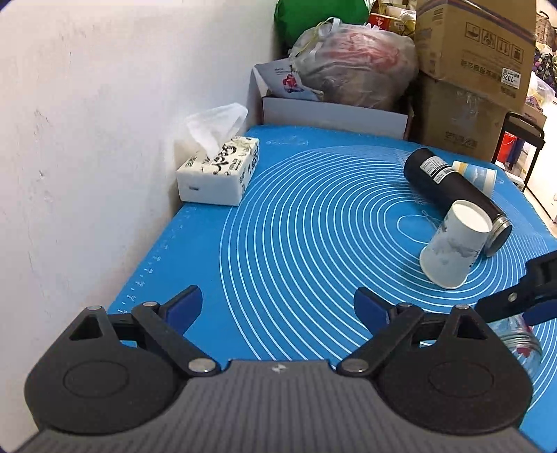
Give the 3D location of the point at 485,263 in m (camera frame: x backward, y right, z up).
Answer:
(-0.260, 0.270, -0.047)

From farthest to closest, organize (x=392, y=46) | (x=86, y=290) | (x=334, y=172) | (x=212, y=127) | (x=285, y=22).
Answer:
(x=285, y=22)
(x=392, y=46)
(x=334, y=172)
(x=212, y=127)
(x=86, y=290)

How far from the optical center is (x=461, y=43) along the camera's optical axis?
34.8 centimetres

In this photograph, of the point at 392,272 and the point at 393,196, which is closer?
the point at 392,272

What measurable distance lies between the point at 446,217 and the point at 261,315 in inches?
8.11

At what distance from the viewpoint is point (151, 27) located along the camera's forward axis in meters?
0.210

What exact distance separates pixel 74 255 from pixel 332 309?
0.250 meters

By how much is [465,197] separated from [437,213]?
65mm

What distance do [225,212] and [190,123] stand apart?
0.438ft

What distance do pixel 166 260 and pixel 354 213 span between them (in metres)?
0.243

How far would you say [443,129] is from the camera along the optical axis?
1.845 ft

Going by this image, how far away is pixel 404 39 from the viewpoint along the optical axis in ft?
1.728

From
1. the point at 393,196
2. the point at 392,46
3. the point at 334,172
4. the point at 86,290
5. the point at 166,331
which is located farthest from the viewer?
the point at 392,46

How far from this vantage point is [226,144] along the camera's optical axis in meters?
0.364

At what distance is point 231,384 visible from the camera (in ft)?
0.171

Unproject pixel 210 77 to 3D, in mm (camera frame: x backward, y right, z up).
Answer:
(-380, -118, 254)

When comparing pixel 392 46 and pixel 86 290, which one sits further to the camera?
pixel 392 46

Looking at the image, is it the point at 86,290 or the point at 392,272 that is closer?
the point at 86,290

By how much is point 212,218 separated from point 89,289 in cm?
17.9

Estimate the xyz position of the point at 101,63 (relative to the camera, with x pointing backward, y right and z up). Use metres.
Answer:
(-0.167, -0.171, 0.156)

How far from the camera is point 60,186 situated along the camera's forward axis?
0.163 meters

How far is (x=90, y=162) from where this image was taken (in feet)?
0.636

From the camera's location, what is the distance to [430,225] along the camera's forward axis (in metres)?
0.318
